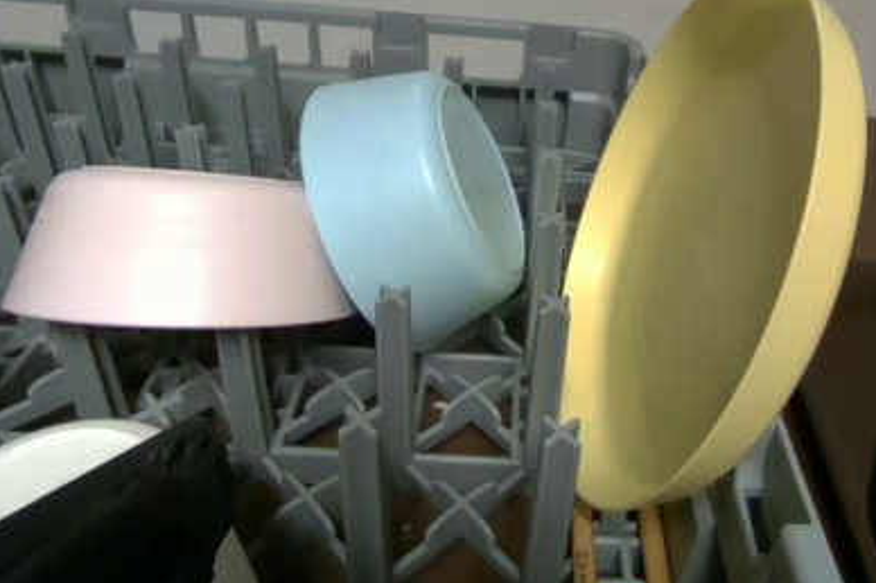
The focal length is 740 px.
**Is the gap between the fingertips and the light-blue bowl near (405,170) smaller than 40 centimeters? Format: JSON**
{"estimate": true}

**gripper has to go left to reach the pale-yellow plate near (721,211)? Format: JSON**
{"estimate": false}

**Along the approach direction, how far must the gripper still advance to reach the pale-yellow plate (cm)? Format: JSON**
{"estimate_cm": 16.3}

